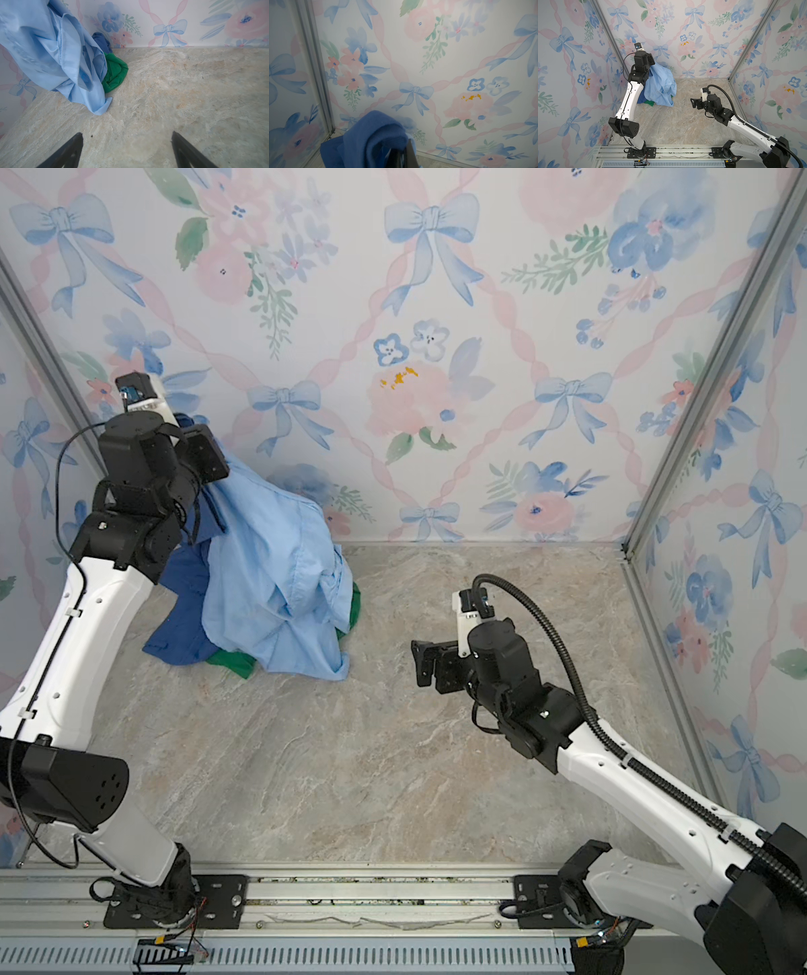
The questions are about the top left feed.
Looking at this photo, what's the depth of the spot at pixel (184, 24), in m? About 0.411 meters.
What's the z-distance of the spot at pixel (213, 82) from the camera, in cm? About 32.9 centimeters.
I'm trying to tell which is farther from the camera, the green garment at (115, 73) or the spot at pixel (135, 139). The green garment at (115, 73).
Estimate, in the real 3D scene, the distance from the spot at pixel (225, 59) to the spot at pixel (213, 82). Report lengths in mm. About 123 millimeters.
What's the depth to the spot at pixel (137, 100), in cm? About 36.7 centimeters.
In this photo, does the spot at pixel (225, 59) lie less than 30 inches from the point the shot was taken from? Yes.
